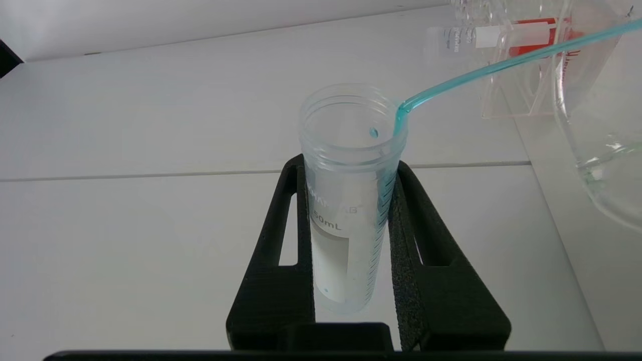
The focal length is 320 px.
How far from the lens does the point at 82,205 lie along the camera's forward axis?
45.4cm

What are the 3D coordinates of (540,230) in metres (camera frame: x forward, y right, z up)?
(0.320, 0.222, -0.052)

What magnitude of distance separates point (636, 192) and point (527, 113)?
10.2 centimetres

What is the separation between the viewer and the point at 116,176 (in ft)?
1.576

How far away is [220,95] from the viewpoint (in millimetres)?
554

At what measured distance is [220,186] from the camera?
434 mm

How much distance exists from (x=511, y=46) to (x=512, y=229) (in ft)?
0.591

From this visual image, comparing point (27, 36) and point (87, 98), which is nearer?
point (87, 98)

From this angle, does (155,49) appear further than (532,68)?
Yes

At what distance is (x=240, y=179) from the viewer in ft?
1.430

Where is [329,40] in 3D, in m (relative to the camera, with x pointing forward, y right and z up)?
(0.609, 0.023, 0.259)

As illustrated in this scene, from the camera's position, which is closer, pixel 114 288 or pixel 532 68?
pixel 532 68

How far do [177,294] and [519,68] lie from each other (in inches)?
15.59

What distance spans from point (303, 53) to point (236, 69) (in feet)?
0.414

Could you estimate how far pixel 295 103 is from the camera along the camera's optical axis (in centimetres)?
50.8

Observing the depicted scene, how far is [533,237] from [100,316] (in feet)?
1.512

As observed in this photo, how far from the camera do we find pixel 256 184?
1.394 feet

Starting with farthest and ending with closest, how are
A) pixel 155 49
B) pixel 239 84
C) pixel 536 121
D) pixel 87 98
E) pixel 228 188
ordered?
pixel 155 49 → pixel 87 98 → pixel 239 84 → pixel 228 188 → pixel 536 121

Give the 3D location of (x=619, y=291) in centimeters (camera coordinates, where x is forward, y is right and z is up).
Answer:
(24.1, 22.7, -8.5)

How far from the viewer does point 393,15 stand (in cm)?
63.3

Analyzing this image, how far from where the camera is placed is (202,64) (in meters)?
0.625

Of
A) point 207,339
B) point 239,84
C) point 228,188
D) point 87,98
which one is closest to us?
point 207,339

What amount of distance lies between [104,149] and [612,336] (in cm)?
65.7
